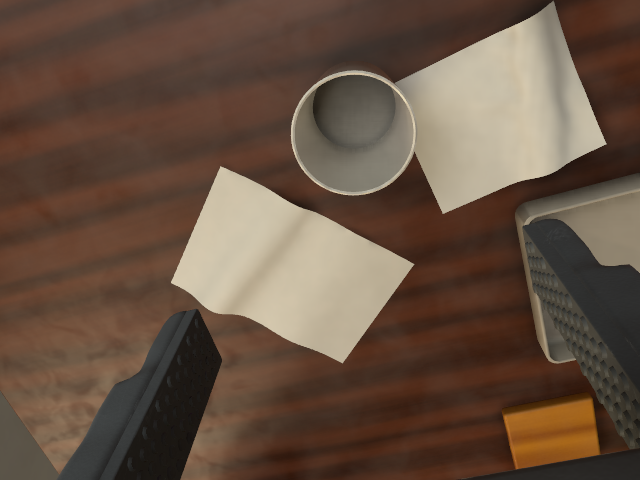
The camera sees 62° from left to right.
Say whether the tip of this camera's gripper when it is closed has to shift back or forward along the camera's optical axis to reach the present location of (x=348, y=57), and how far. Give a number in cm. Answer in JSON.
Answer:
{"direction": "forward", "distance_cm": 22.8}

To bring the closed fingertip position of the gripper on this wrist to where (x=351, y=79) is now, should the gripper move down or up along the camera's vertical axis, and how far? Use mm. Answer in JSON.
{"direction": "up", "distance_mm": 130}

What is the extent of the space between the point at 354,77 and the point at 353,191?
0.321ft

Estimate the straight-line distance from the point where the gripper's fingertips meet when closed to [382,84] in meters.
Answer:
0.261

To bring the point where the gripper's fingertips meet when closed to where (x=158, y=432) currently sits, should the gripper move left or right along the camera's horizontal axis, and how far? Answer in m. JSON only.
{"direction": "left", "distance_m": 0.048}

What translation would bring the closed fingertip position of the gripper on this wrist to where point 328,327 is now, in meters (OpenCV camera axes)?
(-0.004, 0.062, 0.325)

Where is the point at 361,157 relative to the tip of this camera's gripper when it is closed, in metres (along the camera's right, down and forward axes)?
(0.018, -0.075, 0.228)

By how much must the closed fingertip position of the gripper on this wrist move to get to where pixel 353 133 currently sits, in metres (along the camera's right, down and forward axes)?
(0.013, -0.095, 0.242)

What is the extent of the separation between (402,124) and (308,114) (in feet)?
0.214

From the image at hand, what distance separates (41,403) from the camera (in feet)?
1.767

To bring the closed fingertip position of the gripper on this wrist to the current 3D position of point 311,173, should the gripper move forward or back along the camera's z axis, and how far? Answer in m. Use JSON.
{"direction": "forward", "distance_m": 0.174}

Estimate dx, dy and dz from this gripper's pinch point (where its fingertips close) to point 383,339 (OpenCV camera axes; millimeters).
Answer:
(46, 73, 329)

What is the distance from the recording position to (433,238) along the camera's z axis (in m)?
0.437

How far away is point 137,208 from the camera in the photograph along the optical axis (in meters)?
0.441

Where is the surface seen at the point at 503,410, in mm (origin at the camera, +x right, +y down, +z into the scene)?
(172, 160, 502)

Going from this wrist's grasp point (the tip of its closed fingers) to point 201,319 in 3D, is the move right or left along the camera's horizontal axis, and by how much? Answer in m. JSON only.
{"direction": "left", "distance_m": 0.046}

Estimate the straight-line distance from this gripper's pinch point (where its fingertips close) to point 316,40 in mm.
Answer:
275

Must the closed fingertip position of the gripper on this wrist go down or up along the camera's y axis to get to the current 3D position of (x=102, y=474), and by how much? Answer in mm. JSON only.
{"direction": "down", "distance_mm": 29}

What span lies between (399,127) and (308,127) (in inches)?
2.43

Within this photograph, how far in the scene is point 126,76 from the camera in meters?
0.396
